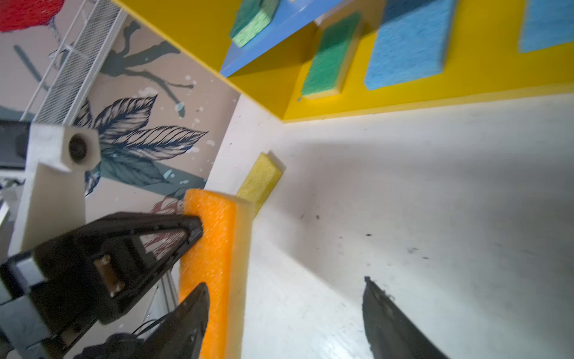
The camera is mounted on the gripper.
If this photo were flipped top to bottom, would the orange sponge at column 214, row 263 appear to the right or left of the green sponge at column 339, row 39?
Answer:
Left
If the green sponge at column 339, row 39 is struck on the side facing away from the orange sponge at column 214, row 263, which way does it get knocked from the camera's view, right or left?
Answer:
Left
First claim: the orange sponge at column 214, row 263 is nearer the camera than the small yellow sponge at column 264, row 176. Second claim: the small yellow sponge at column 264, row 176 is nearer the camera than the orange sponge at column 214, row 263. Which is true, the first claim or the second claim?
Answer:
The first claim
